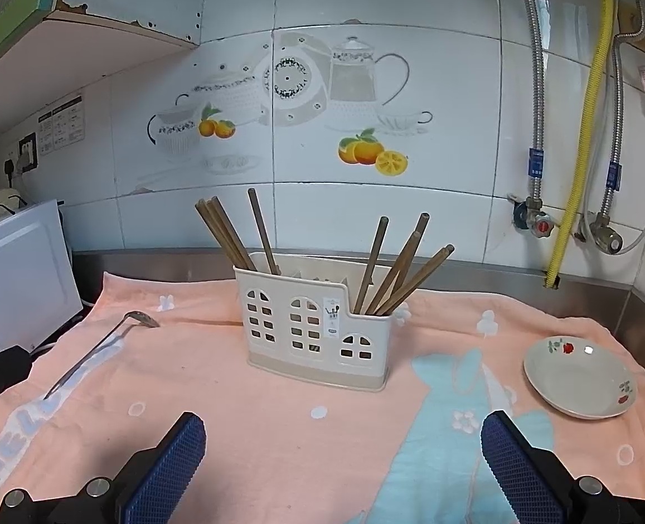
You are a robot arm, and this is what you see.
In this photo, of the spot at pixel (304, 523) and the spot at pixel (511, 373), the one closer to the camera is the spot at pixel (304, 523).
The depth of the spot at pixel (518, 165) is 436 millimetres.
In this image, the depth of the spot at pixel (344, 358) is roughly 393 millimetres.
